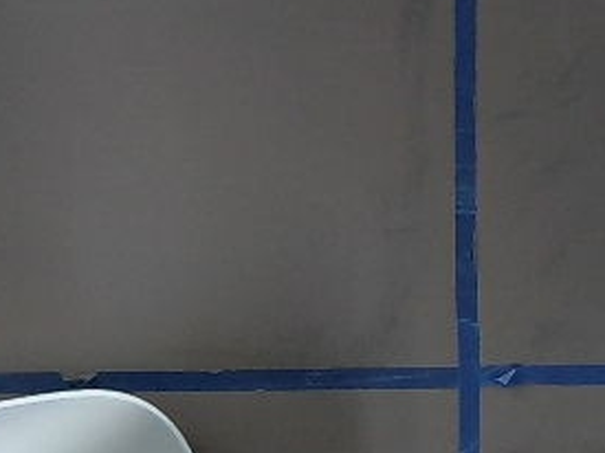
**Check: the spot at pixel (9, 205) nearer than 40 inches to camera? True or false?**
true

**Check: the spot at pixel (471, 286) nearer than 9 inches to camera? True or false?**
false

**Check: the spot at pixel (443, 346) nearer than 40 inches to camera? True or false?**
true

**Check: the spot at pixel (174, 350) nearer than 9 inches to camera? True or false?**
false

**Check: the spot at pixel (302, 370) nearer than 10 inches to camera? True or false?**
false

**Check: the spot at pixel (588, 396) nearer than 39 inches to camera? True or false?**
true

